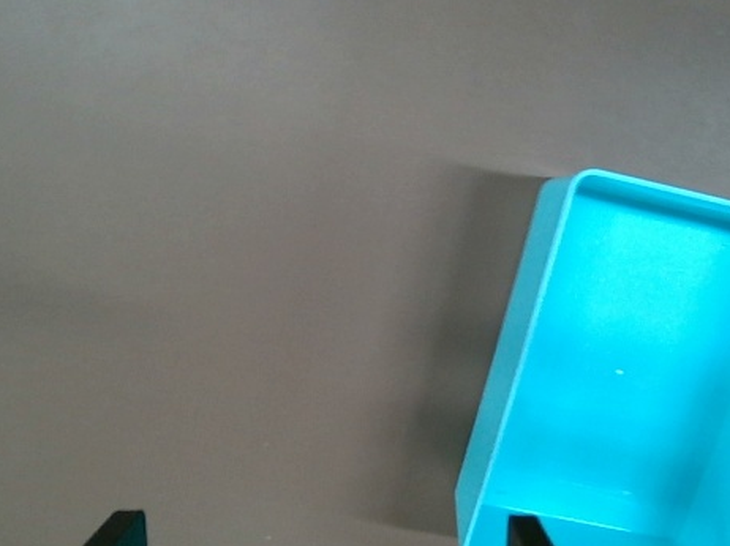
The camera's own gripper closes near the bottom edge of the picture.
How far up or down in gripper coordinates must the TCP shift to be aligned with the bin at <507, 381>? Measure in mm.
down 30 millimetres

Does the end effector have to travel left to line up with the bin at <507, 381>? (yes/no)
no

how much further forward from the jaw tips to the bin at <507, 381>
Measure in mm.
287 millimetres

